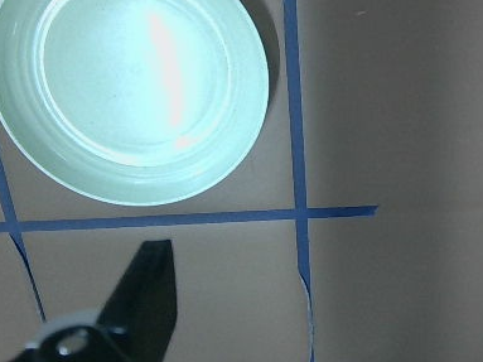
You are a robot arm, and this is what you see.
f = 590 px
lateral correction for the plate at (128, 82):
Left by 0.150 m.
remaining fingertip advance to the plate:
0.277 m.
